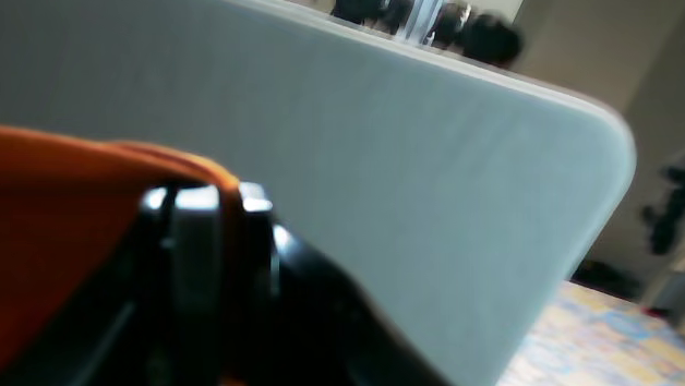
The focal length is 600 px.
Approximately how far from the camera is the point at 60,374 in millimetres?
64

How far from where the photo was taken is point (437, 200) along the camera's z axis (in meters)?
0.556

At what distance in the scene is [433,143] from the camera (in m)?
0.538

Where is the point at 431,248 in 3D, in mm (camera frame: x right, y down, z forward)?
(77, 51, 572)

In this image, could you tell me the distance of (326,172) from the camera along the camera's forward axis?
553 mm

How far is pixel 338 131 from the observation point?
54.0 centimetres

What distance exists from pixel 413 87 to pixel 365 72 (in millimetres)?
41

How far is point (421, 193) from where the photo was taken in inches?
21.84

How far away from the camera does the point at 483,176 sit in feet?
1.792

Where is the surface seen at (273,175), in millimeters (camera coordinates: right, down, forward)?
(-66, -17, 556)

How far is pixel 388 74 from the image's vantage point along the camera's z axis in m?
0.521

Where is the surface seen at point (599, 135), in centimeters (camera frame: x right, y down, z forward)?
(19.8, -4.4, 53.0)

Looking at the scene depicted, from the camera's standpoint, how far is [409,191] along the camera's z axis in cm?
55.5

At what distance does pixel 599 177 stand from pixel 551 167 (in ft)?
0.124
